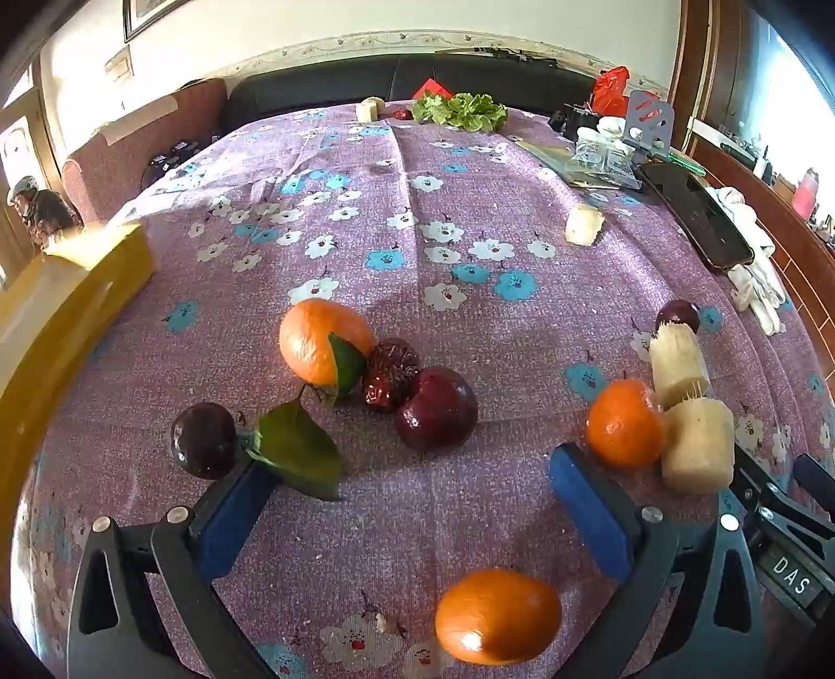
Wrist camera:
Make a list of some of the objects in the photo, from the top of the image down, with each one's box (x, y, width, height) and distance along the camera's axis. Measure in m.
1. green lettuce: [411, 93, 97, 39], 0.315 m
2. peeled banana piece: [356, 101, 22, 23], 0.363 m
3. peeled banana piece: [565, 203, 39, 44], 0.175 m
4. peeled banana piece: [649, 323, 61, 86], 0.103 m

